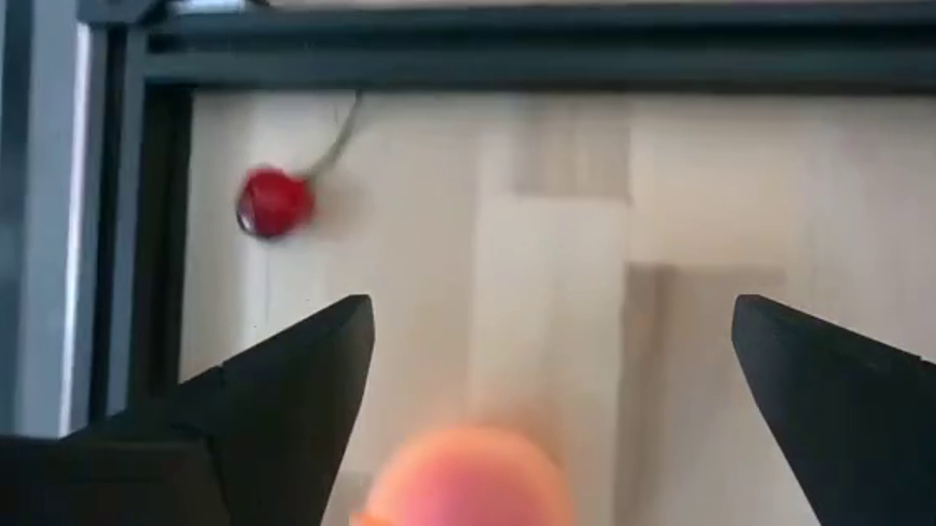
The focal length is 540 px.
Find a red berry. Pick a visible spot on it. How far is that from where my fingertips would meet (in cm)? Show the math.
Where the fingertips would meet: pixel (571, 319), depth ~ 10.9 cm
Red berry: pixel (276, 200), depth ~ 15.2 cm
Ahead = object depth - fingertip depth = 15.2 - 10.9 = 4.3 cm
Right of the fingertips ~ -7.9 cm
Down from the fingertips ~ -2.6 cm
Total distance = sqrt(ahead**2 + right**2 + down**2) = sqrt(4.3**2 + (-7.9)**2 + (-2.6)**2) = 9.4 cm
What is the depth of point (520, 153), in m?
0.158
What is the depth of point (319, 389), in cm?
8.1
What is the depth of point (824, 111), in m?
0.145
